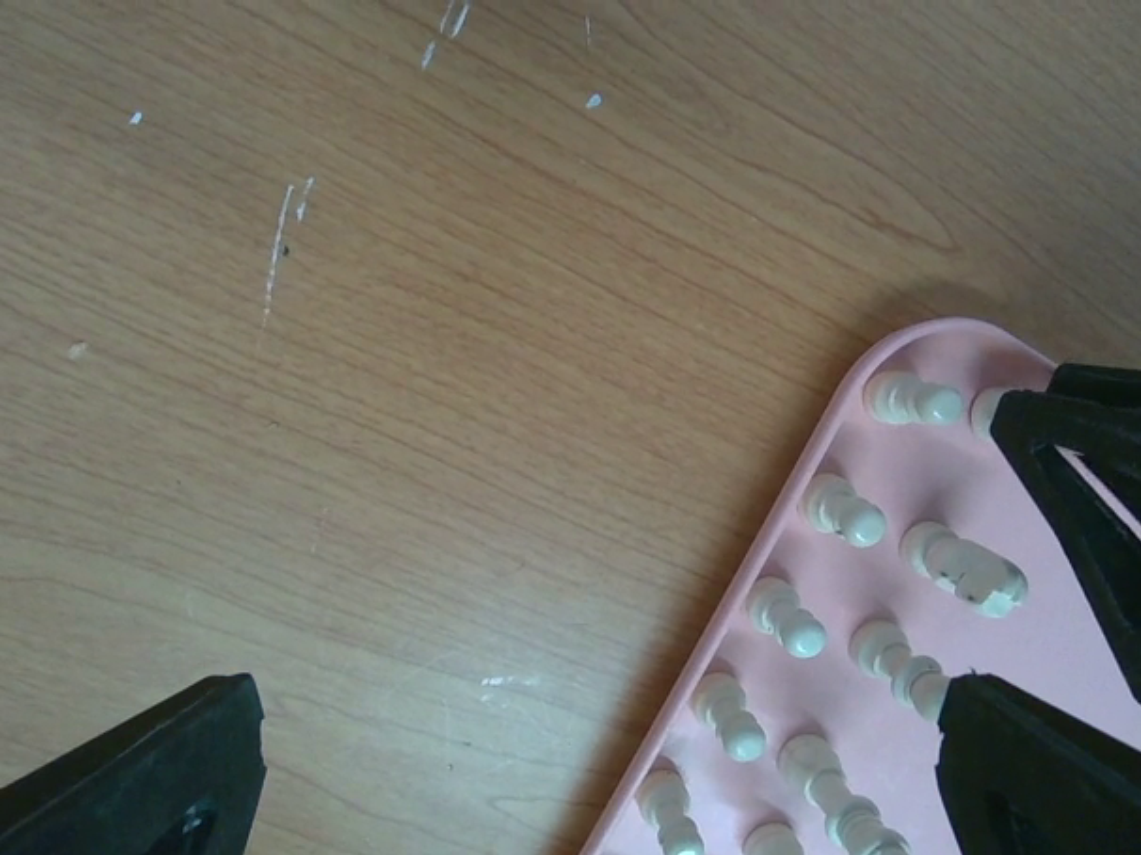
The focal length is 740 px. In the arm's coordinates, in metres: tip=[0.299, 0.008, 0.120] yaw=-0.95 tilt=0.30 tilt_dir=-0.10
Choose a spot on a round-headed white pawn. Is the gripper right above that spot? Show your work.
Round-headed white pawn: pixel (772, 603)
Spot straight below the gripper: (520, 504)
Error right in the picture ~ 0.069 m
Error up in the picture ~ -0.029 m
Picture right, in the arm's axes = (cos(yaw), sin(yaw)) = (cos(-0.95), sin(-0.95)) = (0.582, -0.813)
Picture up, in the arm's axes = (-sin(yaw), cos(yaw)) = (0.813, 0.582)
Move = error right * picture right + error up * picture up = 0.069 * (0.582, -0.813) + (-0.029) * (0.813, 0.582) = (0.017, -0.073) m
New position = tip + move = (0.299, 0.008) + (0.017, -0.073) = (0.316, -0.065) m
Distance to move = sqrt(0.017**2 + (-0.073)**2) = 0.075 m
Lined up (within 0.02 m)? 0.075 >= 0.02, so no
